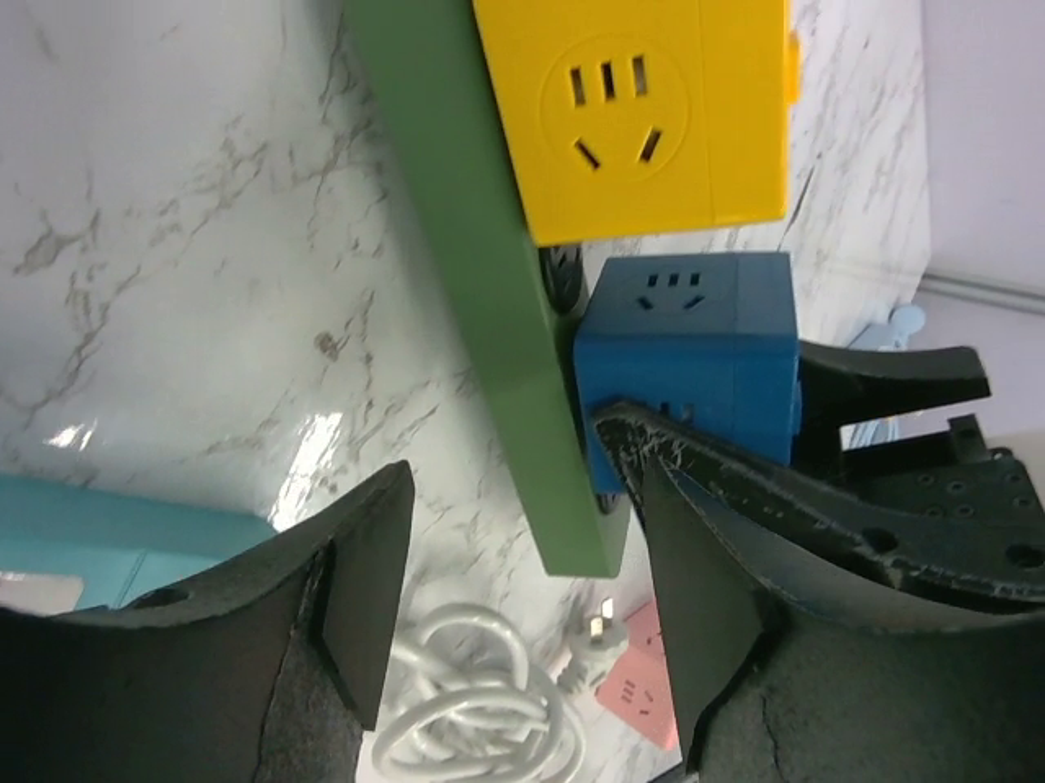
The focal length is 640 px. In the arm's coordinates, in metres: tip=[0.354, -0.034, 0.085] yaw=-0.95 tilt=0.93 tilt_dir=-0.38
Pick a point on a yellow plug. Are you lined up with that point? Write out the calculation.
Yellow plug: at (644, 106)
Where the gripper would land, going straight down: (338, 384)
Gap right in the image ≈ 0.026 m
Gap up in the image ≈ 0.077 m
Image right, in the arm's axes = (cos(yaw), sin(yaw)) = (cos(-0.95), sin(-0.95)) = (0.582, -0.813)
Image up, in the arm's axes = (-sin(yaw), cos(yaw)) = (0.813, 0.582)
Move = gap right * image right + gap up * image up = 0.026 * (0.582, -0.813) + 0.077 * (0.813, 0.582) = (0.078, 0.024) m
Goal = tip + move = (0.354, -0.034) + (0.078, 0.024) = (0.432, -0.010) m
Distance to move = sqrt(0.078^2 + 0.024^2) = 0.082 m
Lined up (within 0.02 m)? 0.082 >= 0.02, so no
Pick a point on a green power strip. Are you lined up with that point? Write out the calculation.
Green power strip: at (418, 48)
Where the gripper would land, going straight down: (338, 384)
Gap right in the image ≈ 0.006 m
Gap up in the image ≈ 0.089 m
Image right, in the arm's axes = (cos(yaw), sin(yaw)) = (cos(-0.95), sin(-0.95)) = (0.582, -0.813)
Image up, in the arm's axes = (-sin(yaw), cos(yaw)) = (0.813, 0.582)
Move = gap right * image right + gap up * image up = 0.006 * (0.582, -0.813) + 0.089 * (0.813, 0.582) = (0.076, 0.047) m
Goal = tip + move = (0.354, -0.034) + (0.076, 0.047) = (0.430, 0.013) m
Distance to move = sqrt(0.076^2 + 0.047^2) = 0.089 m
Lined up (within 0.02 m)? 0.089 >= 0.02, so no
